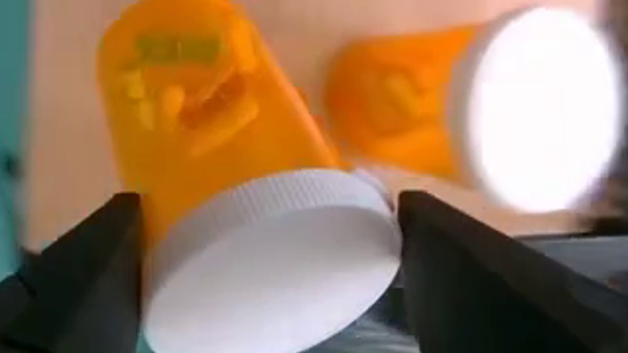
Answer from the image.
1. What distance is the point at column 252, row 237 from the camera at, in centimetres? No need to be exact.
Close to 9 centimetres.
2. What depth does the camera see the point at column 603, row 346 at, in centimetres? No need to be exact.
Depth: 7 centimetres.
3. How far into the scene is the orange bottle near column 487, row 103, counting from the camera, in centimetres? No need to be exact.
I'd estimate 14 centimetres.
